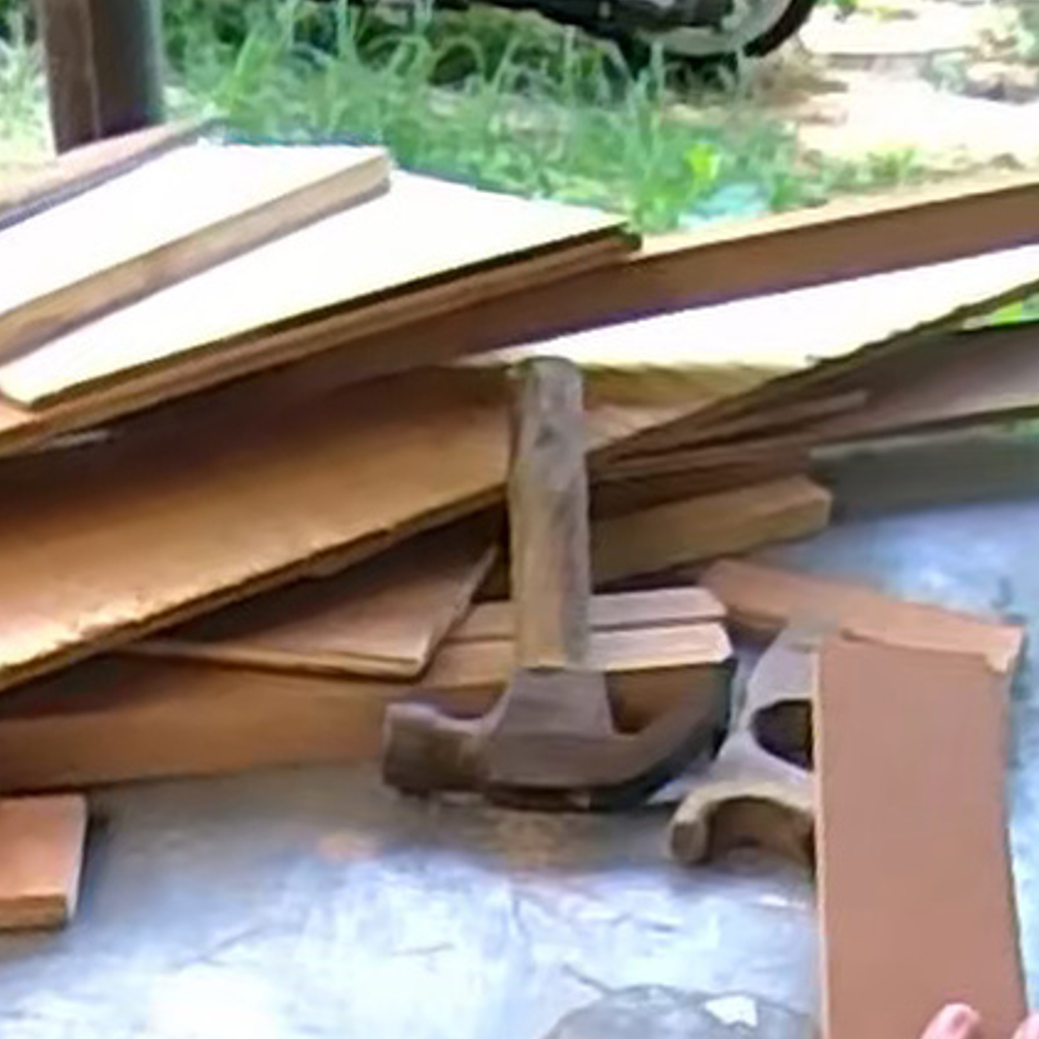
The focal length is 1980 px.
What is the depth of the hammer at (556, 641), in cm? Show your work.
Edges: (556, 359), (556, 804)
Actual span across the view ≈ 17.0 cm
Span in pixels = 804 - 359 = 445 px
Distance = focal length × actual span / span in pixels = 1980 × 17.0 / 445 = 75.6 cm
